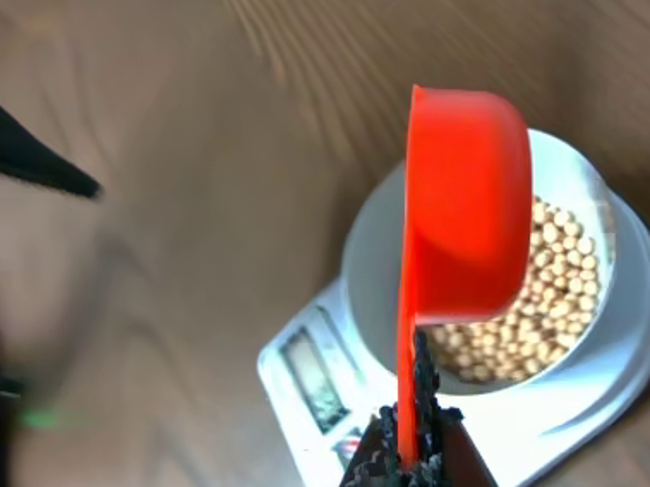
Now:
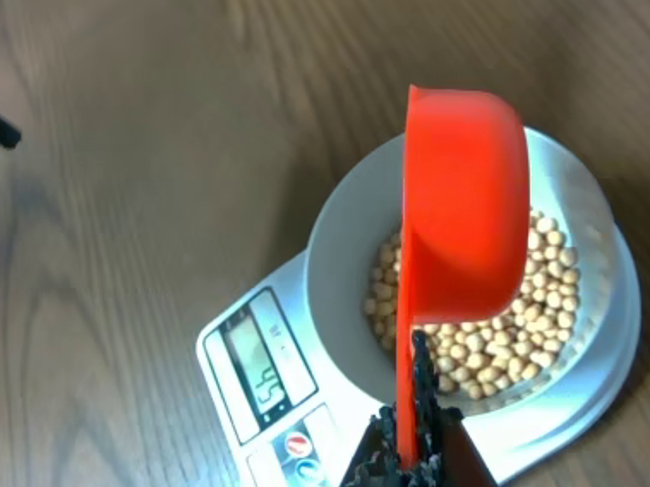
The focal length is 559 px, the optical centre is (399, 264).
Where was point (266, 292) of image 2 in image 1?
[317, 310]
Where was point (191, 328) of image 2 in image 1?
[253, 350]
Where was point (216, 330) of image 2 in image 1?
[277, 350]
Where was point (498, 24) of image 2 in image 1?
[511, 46]
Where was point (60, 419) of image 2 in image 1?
[148, 444]
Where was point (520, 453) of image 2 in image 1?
[557, 435]
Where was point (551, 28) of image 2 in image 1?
[561, 42]
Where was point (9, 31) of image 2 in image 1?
[91, 113]
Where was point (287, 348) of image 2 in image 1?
[340, 360]
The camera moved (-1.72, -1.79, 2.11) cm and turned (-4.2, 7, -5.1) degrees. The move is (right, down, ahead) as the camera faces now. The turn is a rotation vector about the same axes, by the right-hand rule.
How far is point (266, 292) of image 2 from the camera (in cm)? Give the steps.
In image 1: (317, 310)
Lens distortion: small
Without the rotation = (317, 310) rotated by (4.2, -7, 5.1) degrees = (244, 259)
Shift in y = 259 - 292 = -33 px
Pixels from centre = 259 - 264 = -5 px
Depth = (focal length × move down - pixels from centre × move ahead) / shift = (559 × (-1.79) - (-5) × 2.11) / (-33) = (-1000.61 - (-10.55)) / (-33) = -990.06 / (-33) = 30.0 cm
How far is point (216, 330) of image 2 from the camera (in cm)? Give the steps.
In image 1: (277, 350)
Lens distortion: small
Without the rotation = (277, 350) rotated by (4.2, -7, 5.1) degrees = (199, 296)
Shift in y = 296 - 330 = -34 px
Pixels from centre = 296 - 264 = 32 px
Depth = (focal length × move down - pixels from centre × move ahead) / shift = (559 × (-1.79) - 32 × 2.11) / (-34) = (-1000.61 - 67.52) / (-34) = -1068.13 / (-34) = 31.4 cm
